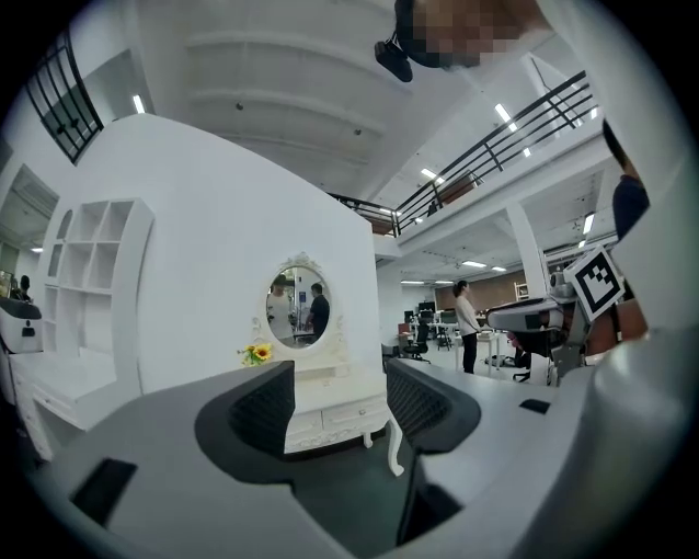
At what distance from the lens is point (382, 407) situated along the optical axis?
0.755 m

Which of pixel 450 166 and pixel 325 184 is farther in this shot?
pixel 325 184

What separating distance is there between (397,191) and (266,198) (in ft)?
17.208

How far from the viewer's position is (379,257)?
11.706 feet

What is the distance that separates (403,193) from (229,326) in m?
6.088

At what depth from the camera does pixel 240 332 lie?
87.7 centimetres

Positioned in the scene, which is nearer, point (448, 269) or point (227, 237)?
point (227, 237)

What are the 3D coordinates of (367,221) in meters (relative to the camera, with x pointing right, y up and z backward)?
(0.177, 0.564, -1.558)

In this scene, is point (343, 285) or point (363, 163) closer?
point (343, 285)

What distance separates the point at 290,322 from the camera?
41.66 inches

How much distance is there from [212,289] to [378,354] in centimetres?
131.6

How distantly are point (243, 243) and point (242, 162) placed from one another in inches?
31.30

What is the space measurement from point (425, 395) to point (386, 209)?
13.992ft

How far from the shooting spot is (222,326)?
844 millimetres

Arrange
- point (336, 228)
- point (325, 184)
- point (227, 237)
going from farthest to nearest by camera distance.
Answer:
point (325, 184), point (336, 228), point (227, 237)

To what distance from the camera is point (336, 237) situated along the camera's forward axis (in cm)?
133.7

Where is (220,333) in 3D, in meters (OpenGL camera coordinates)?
(-0.787, -0.334, -0.830)

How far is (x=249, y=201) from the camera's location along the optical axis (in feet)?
3.484

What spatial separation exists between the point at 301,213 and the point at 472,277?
7.511 metres

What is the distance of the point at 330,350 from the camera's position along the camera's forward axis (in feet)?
3.599

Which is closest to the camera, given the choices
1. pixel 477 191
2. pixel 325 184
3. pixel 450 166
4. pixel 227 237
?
pixel 227 237

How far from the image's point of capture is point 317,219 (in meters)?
1.288

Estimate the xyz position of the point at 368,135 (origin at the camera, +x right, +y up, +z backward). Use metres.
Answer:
(0.517, 3.815, -3.530)
